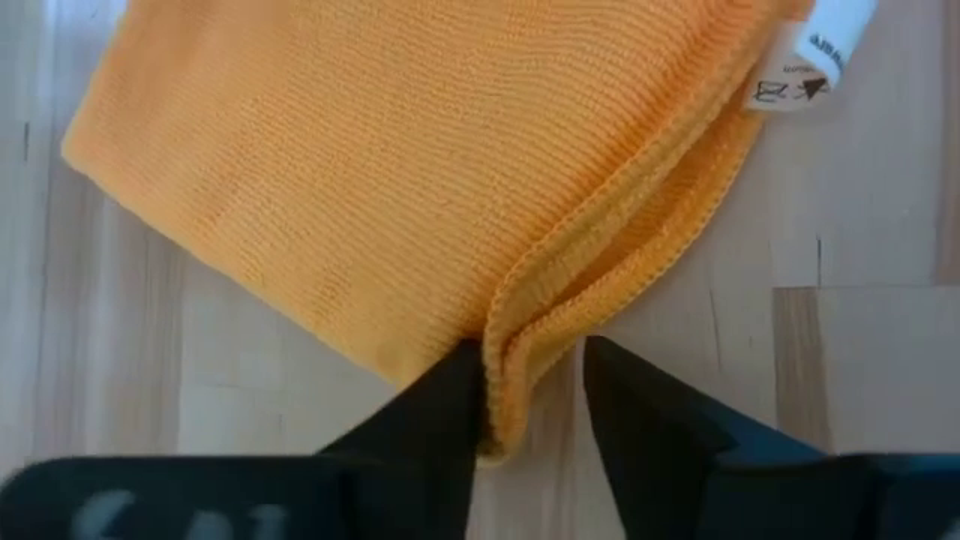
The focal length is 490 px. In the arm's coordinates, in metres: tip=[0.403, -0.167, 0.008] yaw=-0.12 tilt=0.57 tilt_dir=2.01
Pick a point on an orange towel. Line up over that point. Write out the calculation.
Orange towel: at (441, 165)
Where the gripper would land: (529, 359)
Offset right in the picture ≈ -0.019 m
Offset up in the picture ≈ 0.045 m
Picture right, in the arm's axes = (cos(yaw), sin(yaw)) = (cos(-0.12), sin(-0.12)) = (0.993, -0.120)
Picture up, in the arm's axes = (-sin(yaw), cos(yaw)) = (0.120, 0.993)
Move = offset right × picture right + offset up × picture up = -0.019 × (0.993, -0.120) + 0.045 × (0.120, 0.993) = (-0.013, 0.047) m
Goal = tip + move = (0.403, -0.167) + (-0.013, 0.047) = (0.390, -0.120) m
Length of the move = √((-0.013)² + 0.047²) = 0.049 m
Lined up already (within 0.02 m)? 0.049 ≥ 0.02, so no
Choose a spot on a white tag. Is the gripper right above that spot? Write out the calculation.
White tag: at (795, 80)
Where the gripper would land: (529, 359)
Offset right in the picture ≈ 0.056 m
Offset up in the picture ≈ 0.055 m
Picture right, in the arm's axes = (cos(yaw), sin(yaw)) = (cos(-0.12), sin(-0.12)) = (0.993, -0.120)
Picture up, in the arm's axes = (-sin(yaw), cos(yaw)) = (0.120, 0.993)
Move = offset right × picture right + offset up × picture up = 0.056 × (0.993, -0.120) + 0.055 × (0.120, 0.993) = (0.062, 0.048) m
Goal = tip + move = (0.403, -0.167) + (0.062, 0.048) = (0.465, -0.119) m
Length of the move = √(0.062² + 0.048²) = 0.078 m
Lined up (within 0.02 m)? 0.078 ≥ 0.02, so no
